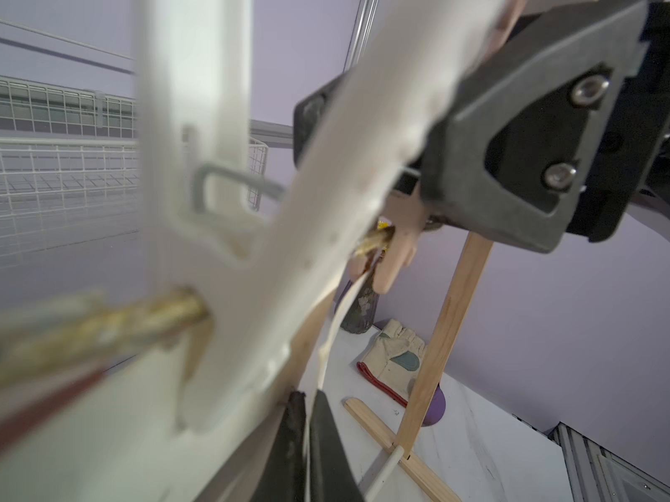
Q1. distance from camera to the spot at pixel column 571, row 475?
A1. 56.8 centimetres

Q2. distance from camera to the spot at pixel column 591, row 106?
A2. 8.0 centimetres

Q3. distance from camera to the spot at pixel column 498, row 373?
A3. 70.5 centimetres

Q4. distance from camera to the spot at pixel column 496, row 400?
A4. 72.2 centimetres

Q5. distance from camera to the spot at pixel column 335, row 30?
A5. 59.2 centimetres

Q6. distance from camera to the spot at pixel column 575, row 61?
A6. 6.8 centimetres

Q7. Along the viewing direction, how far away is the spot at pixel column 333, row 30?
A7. 58.5 centimetres

